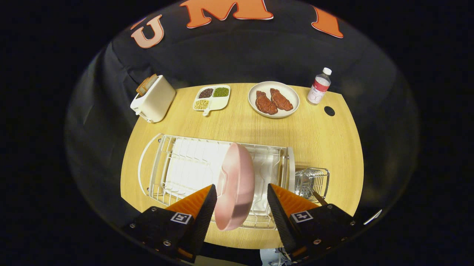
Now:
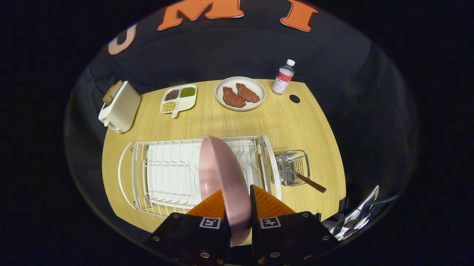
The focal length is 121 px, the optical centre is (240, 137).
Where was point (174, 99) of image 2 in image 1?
[207, 98]
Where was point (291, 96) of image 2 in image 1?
[326, 108]
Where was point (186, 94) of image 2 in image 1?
[219, 94]
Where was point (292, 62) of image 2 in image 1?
[329, 71]
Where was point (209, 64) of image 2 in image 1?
[245, 66]
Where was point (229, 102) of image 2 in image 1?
[261, 107]
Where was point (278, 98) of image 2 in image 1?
[312, 109]
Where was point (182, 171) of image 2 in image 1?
[202, 169]
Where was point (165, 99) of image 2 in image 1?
[198, 96]
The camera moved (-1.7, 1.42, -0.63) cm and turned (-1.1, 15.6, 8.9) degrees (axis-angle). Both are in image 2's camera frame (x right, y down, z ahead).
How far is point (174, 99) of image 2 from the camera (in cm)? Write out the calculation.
Match in image 1: (207, 98)
Lens distortion: too large to triangulate
Depth by eye ≈ 41.4 cm
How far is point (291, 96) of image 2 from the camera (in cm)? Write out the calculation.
Match in image 1: (326, 108)
Lens distortion: too large to triangulate
Depth by eye ≈ 47.8 cm
